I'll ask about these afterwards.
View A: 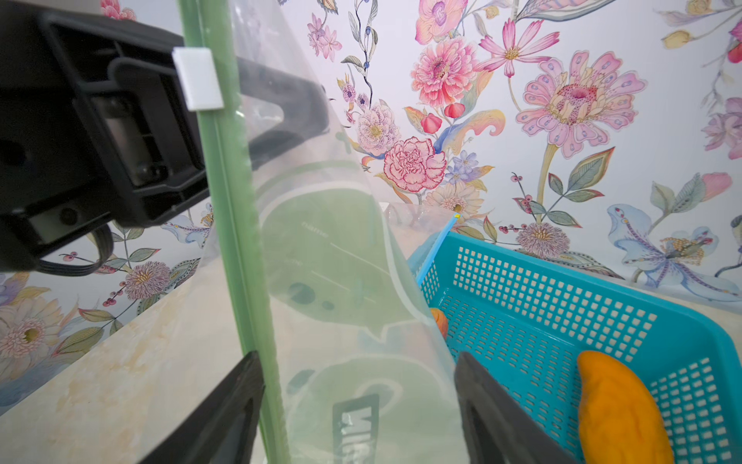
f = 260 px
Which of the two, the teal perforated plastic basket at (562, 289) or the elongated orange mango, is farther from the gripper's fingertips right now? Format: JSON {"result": "teal perforated plastic basket"}
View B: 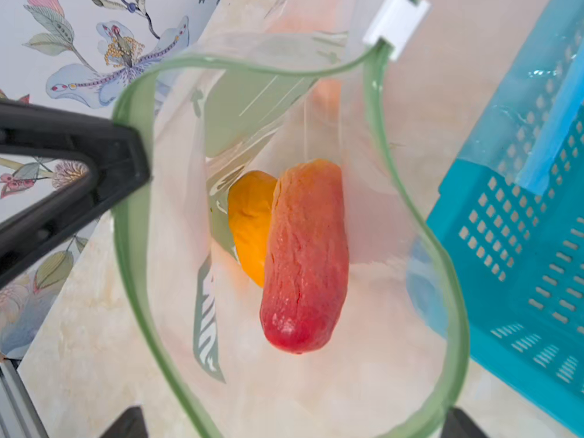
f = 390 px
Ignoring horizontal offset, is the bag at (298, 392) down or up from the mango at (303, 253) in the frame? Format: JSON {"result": "down"}
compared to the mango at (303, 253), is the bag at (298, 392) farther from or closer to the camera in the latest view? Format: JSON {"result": "farther"}
